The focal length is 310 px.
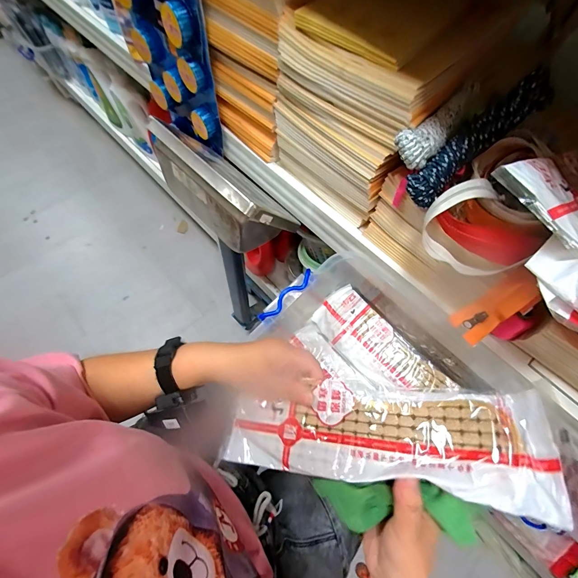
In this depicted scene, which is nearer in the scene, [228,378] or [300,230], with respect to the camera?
[228,378]

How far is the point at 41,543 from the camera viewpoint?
0.571 ft

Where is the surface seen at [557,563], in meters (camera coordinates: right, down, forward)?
(0.488, 0.498, 0.557)

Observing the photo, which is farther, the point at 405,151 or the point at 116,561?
the point at 405,151

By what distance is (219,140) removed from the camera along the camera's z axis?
1.932 ft

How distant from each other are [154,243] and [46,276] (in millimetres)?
391

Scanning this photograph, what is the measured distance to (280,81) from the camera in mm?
401

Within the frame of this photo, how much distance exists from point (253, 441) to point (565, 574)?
2.208ft

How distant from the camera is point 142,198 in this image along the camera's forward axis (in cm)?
125.8

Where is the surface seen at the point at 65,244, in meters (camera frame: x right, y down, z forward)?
(-0.854, -0.172, 1.172)

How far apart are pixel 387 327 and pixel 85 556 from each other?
465 mm

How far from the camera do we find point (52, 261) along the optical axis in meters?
1.148

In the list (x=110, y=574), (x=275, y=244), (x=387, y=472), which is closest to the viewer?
(x=110, y=574)

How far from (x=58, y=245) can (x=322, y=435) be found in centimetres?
129.5

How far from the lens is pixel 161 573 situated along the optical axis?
0.206m

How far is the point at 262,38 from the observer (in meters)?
0.384

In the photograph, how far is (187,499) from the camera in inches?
10.24

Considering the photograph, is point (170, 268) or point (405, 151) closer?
point (405, 151)

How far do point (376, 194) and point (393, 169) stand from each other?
40 millimetres

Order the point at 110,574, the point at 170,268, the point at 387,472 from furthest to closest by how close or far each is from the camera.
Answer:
the point at 170,268 → the point at 387,472 → the point at 110,574

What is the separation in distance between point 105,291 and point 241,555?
1064 mm

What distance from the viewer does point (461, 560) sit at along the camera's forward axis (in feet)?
2.644

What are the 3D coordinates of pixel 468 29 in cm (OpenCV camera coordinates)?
(20.8, -30.1, 35.6)
